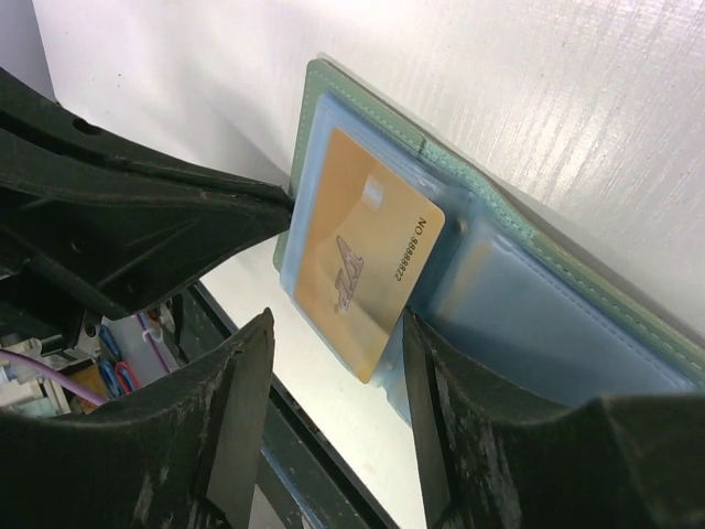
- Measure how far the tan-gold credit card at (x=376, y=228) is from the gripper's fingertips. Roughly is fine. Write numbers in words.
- Four centimetres
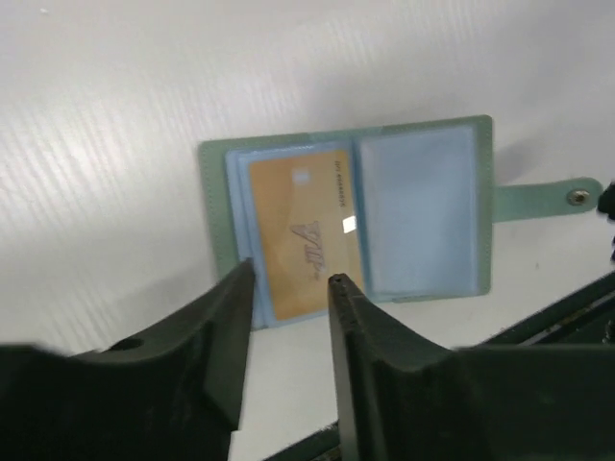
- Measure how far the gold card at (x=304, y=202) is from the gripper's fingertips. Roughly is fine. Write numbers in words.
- Six centimetres
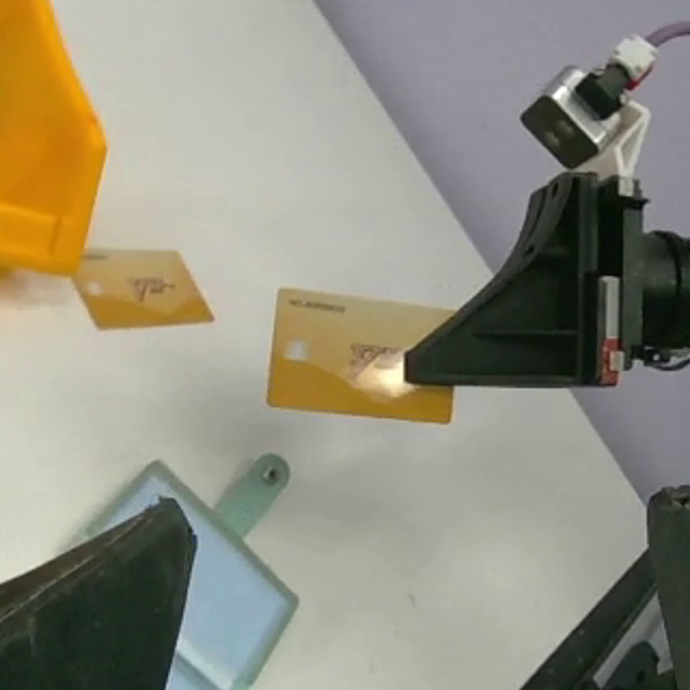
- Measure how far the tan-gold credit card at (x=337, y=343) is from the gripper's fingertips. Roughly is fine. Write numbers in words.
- Twenty-four centimetres
